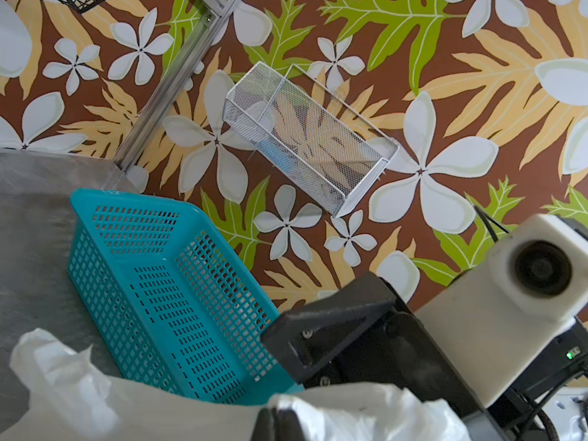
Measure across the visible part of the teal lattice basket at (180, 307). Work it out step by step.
Physical span ≈ 24.5 cm
Opposite edges: (102, 336), (240, 261)
Span in pixels = √((240 − 102)² + (336 − 261)²) = 157 px
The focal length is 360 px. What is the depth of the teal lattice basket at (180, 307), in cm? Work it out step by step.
Distance = focal length × physical span / span in pixels = 360 × 24.5 / 157 = 56.2 cm
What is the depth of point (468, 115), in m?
0.595
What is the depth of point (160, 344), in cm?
36.8
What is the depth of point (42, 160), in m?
0.622
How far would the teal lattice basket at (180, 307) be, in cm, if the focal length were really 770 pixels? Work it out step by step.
Distance = focal length × physical span / span in pixels = 770 × 24.5 / 157 = 120.2 cm
